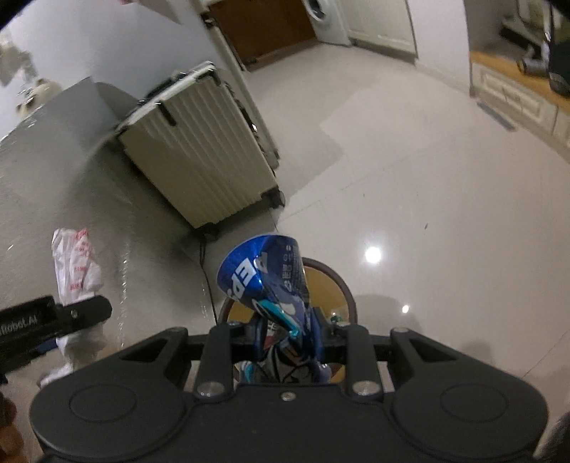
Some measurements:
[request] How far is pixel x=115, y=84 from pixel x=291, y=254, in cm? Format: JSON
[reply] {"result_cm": 93.9}
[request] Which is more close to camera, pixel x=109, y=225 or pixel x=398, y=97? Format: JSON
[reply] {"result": "pixel x=109, y=225"}
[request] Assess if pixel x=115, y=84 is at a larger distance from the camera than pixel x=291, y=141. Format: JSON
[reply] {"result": false}
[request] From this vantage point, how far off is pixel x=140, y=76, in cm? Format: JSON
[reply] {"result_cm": 63.8}
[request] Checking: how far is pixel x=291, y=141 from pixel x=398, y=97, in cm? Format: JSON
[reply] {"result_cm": 61.3}
